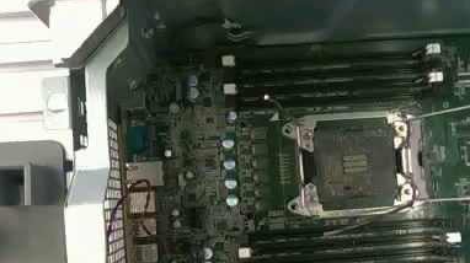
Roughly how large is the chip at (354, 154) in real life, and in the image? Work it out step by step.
True size ≈ 6.4 cm
Edge pixels: (353, 119), (357, 206)
Size in the image = sqrt((357 - 353)^2 + (206 - 119)^2) = 87 px
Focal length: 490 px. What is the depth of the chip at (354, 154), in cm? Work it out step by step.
Distance from the camera = focal length * true size / size in the image = 490 * 6.4 / 87 = 36.0 cm
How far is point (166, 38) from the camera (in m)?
0.326
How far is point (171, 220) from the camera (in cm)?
35.0
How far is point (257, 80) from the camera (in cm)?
35.9
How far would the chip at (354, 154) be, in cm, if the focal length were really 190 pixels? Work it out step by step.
Distance from the camera = focal length * true size / size in the image = 190 * 6.4 / 87 = 14.0 cm
